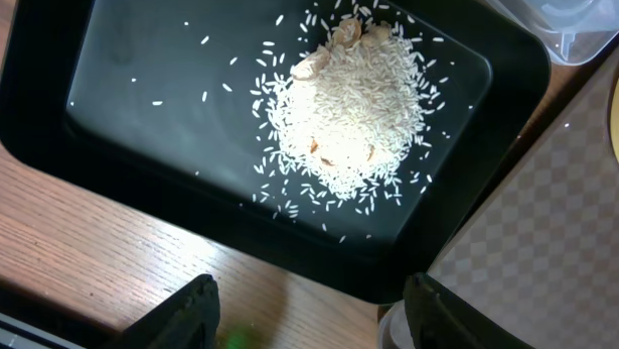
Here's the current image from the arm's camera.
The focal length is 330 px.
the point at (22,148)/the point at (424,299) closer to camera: The point at (424,299).
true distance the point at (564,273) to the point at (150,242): 33 cm.
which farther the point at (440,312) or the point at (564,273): The point at (564,273).
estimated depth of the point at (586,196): 25 cm.
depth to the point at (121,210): 24 cm.
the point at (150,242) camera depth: 25 cm.
